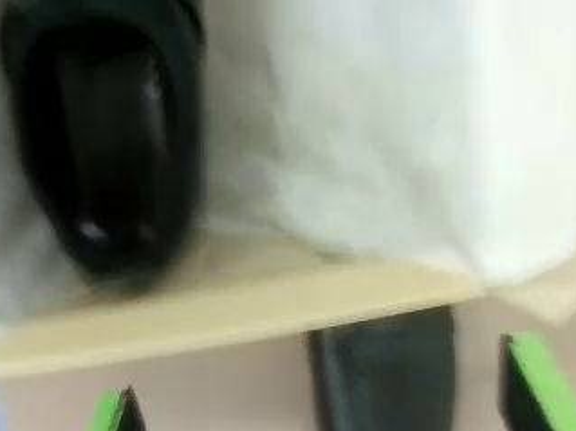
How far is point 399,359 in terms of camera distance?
34.0 centimetres

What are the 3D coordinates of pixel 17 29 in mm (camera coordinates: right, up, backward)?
(-93, 65, -209)

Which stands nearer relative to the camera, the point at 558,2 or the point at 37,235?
the point at 558,2

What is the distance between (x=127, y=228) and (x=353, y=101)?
0.103m

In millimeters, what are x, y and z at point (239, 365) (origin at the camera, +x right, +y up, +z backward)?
(-28, -90, -385)

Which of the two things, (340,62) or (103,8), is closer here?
(103,8)

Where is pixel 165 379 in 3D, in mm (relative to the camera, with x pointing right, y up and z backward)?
(-73, -100, -383)

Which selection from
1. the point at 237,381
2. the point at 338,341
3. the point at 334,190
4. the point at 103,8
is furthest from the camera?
the point at 237,381

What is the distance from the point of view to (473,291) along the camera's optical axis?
238 millimetres

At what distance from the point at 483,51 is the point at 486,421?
12.29 inches

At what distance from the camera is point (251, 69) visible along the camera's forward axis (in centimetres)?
28.3

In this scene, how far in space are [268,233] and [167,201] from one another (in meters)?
0.064

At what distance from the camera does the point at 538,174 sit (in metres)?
0.226

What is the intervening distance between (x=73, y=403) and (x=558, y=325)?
0.318m

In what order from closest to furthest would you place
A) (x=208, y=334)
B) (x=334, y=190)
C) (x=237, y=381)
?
(x=208, y=334)
(x=334, y=190)
(x=237, y=381)

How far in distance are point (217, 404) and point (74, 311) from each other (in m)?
0.168

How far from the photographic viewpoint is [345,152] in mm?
255

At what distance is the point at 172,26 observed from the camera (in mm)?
216

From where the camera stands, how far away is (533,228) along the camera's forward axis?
0.760 ft

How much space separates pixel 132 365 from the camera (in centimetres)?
37.5

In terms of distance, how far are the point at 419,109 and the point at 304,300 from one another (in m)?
0.081

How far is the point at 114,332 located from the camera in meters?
0.237
